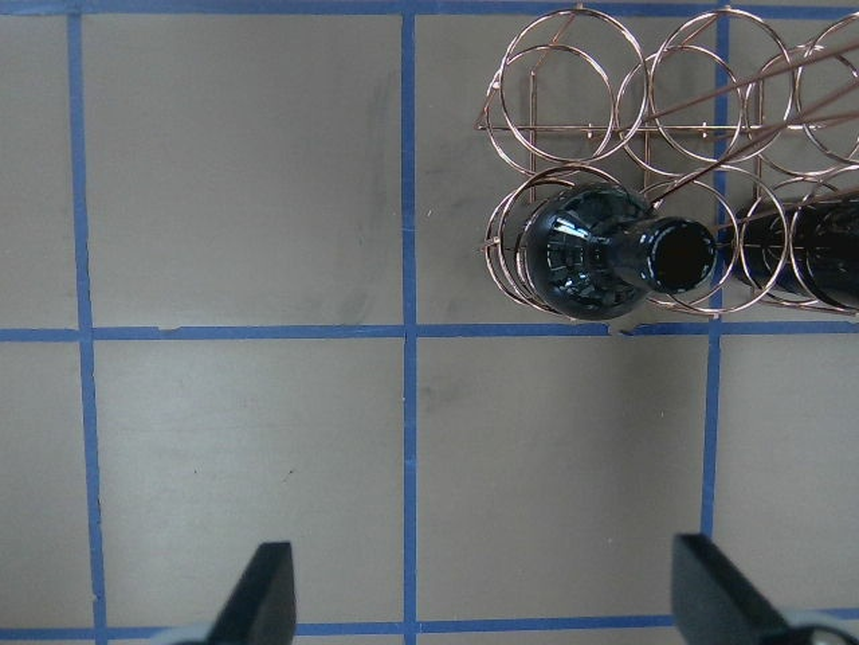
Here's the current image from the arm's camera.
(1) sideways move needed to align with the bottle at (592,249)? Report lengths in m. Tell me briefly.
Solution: It's 0.063 m right.
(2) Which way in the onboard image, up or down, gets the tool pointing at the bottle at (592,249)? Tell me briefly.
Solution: Up.
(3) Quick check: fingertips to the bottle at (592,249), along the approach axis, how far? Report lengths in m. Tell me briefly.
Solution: About 0.139 m, forward only.
